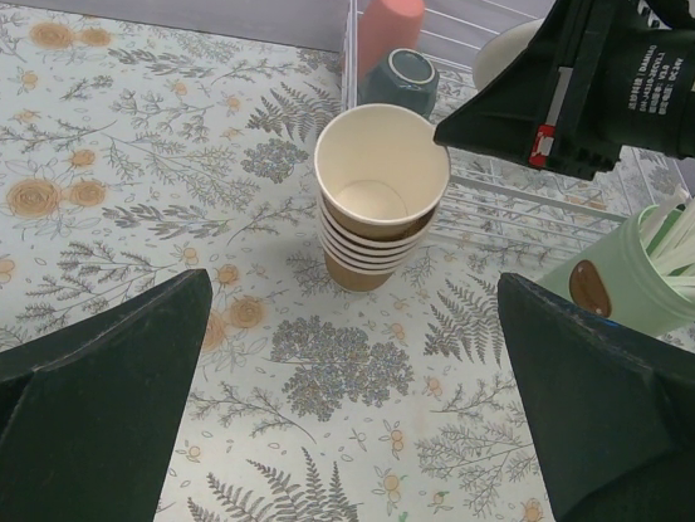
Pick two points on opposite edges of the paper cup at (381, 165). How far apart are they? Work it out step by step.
True size ≈ 8.9 cm
Edges: (349, 230), (408, 111)
Apparent size = sqrt((408 - 349)^2 + (230 - 111)^2) = 133 px
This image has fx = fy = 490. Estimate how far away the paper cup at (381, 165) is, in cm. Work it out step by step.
Depth = focal length * true size / apparent size = 490 * 8.9 / 133 = 32.8 cm
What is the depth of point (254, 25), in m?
0.612
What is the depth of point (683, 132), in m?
0.215
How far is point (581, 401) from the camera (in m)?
0.095
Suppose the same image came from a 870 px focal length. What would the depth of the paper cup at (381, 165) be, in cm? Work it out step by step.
Depth = focal length * true size / apparent size = 870 * 8.9 / 133 = 58.2 cm
